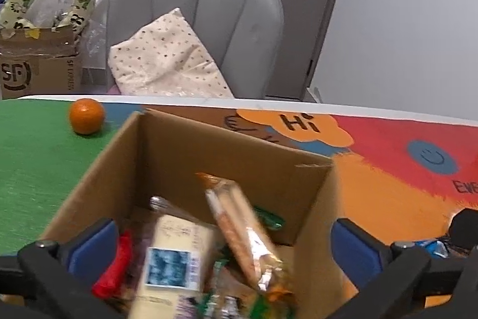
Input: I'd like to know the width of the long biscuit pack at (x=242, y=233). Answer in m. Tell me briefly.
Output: Close to 0.026 metres.
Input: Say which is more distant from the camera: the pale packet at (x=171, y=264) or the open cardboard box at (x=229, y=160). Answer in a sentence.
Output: It would be the open cardboard box.
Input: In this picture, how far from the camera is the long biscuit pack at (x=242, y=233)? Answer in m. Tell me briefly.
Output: Roughly 0.239 metres from the viewpoint.
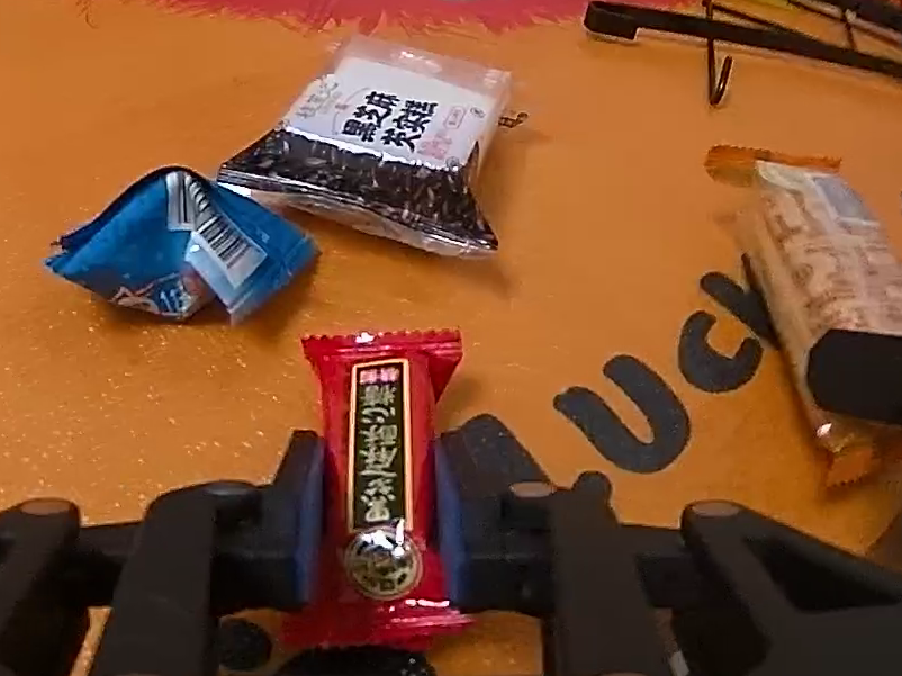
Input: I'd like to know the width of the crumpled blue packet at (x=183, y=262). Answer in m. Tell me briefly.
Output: Close to 0.044 metres.
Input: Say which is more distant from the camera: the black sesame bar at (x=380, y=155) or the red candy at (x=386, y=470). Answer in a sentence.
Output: It would be the black sesame bar.
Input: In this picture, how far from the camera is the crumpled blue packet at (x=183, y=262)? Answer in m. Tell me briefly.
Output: Roughly 0.187 metres from the viewpoint.
